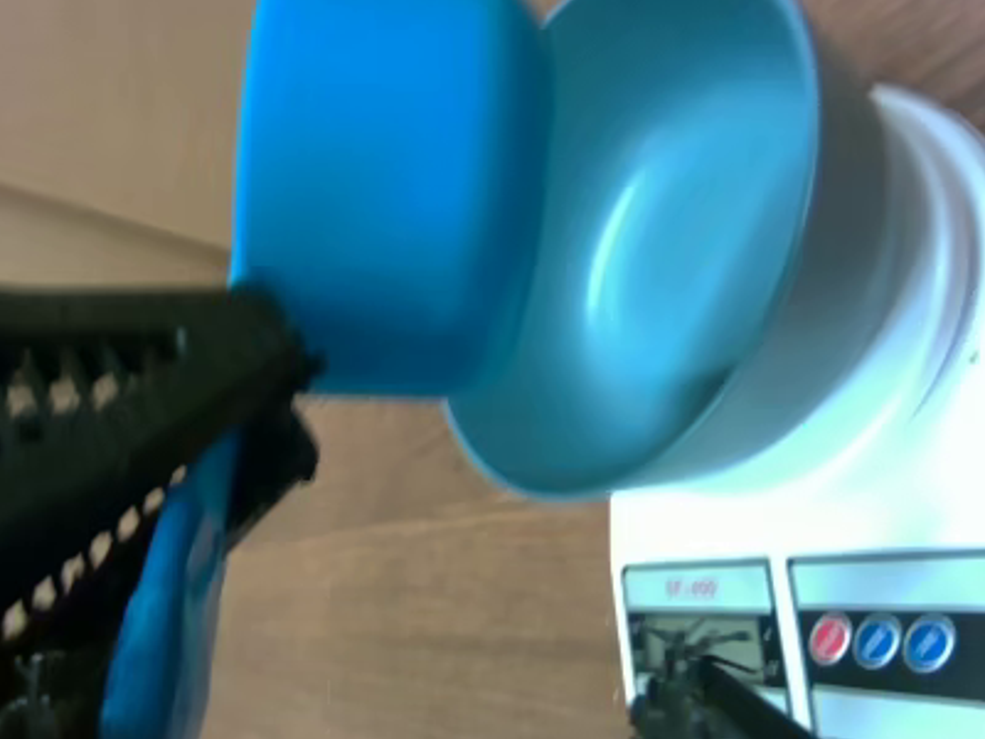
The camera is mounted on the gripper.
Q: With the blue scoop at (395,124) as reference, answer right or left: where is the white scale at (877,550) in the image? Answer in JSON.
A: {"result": "right"}
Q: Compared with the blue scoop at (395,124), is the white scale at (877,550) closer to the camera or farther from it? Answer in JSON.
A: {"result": "farther"}
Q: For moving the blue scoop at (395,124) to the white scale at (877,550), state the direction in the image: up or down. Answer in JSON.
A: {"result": "down"}
